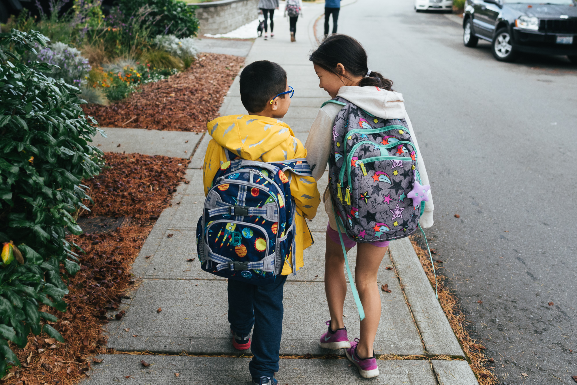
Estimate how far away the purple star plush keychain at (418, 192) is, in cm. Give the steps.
Endpoints: (429, 185), (415, 208)
True size ~ 12.7 cm
Size in pixels = sqrt((429 - 415)**2 + (208 - 185)**2) = 27 px
Focal length ~ 450 px
Depth = focal length * true size / size in pixels = 450 * 12.7 / 27 = 211.7 cm
